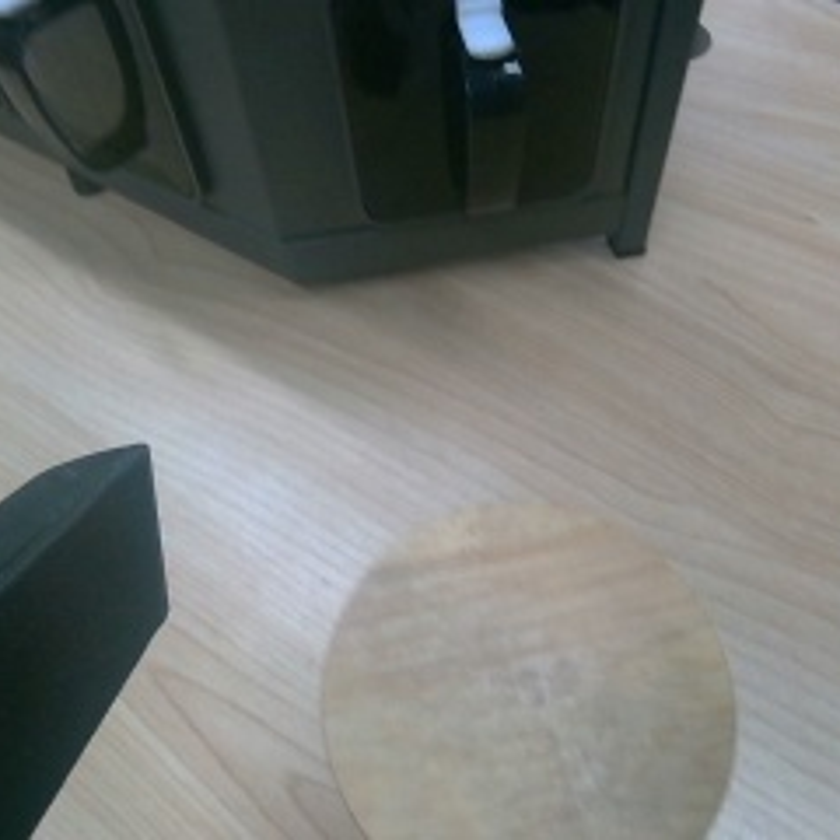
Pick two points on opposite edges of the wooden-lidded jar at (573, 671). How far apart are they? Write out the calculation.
Actual size ≈ 6.4 cm
Opposite edges: (323, 671), (729, 671)
Apparent size = 729 - 323 = 406 px
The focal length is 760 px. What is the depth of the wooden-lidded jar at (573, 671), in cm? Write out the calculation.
Distance = focal length · actual size / apparent size = 760 · 6.4 / 406 = 12.0 cm
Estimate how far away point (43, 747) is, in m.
0.069
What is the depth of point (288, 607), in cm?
21.8
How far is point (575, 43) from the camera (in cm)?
22.0
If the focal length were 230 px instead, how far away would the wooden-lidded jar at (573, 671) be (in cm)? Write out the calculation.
Distance = focal length · actual size / apparent size = 230 · 6.4 / 406 = 3.6 cm
